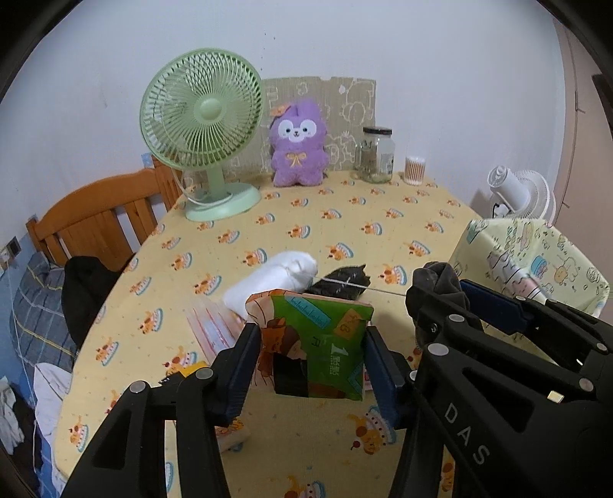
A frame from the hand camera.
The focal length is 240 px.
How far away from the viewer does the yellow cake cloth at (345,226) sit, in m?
0.376 metres

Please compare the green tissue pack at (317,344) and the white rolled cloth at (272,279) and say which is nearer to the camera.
the green tissue pack

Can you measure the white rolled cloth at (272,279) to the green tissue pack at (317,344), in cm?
11.3 centimetres

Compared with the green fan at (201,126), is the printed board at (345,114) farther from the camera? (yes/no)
yes

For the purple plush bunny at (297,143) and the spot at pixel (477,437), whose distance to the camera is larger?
the purple plush bunny at (297,143)

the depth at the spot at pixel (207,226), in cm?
40.8 centimetres

